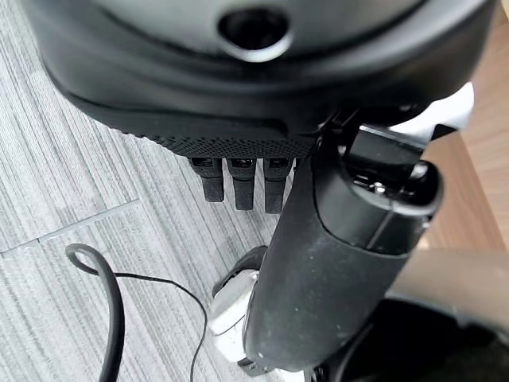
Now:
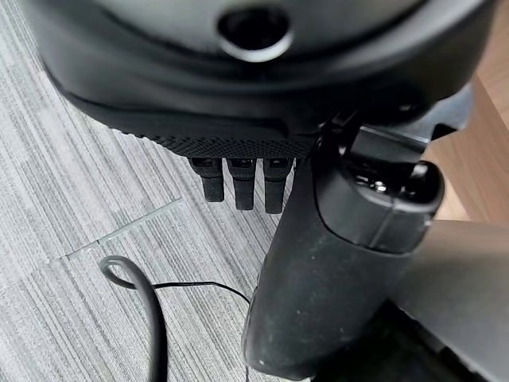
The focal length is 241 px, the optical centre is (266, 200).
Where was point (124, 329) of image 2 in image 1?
[61, 338]
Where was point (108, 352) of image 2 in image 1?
[42, 362]
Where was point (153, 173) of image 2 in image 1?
[108, 170]
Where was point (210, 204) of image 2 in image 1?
[170, 209]
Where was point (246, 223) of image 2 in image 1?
[208, 232]
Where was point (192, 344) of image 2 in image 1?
[137, 358]
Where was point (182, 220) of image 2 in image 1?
[137, 224]
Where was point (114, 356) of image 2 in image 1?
[48, 367]
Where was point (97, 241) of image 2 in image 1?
[37, 239]
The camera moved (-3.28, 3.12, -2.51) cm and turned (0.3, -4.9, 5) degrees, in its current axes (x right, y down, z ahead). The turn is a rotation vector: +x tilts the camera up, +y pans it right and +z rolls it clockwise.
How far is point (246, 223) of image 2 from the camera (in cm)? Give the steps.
In image 1: (208, 232)
Lens distortion: small
Without the rotation = (208, 232) rotated by (-0.3, 4.9, -5) degrees = (232, 237)
Disparity in x = 232 - 246 = -14 px
Pixels from centre = 232 - 266 = -34 px
Depth = (focal length * move right - pixels from centre * move ahead) / disparity = (241 * (-3.28) - (-34) * (-2.51)) / (-14) = (-790.48 - 85.34) / (-14) = -875.82 / (-14) = 62.6 cm
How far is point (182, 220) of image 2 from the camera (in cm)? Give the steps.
In image 1: (137, 224)
Lens distortion: small
Without the rotation = (137, 224) rotated by (-0.3, 4.9, -5) degrees = (165, 234)
Disparity in x = 165 - 182 = -17 px
Pixels from centre = 165 - 266 = -101 px
Depth = (focal length * move right - pixels from centre * move ahead) / disparity = (241 * (-3.28) - (-101) * (-2.51)) / (-17) = (-790.48 - 253.51) / (-17) = -1043.99 / (-17) = 61.4 cm
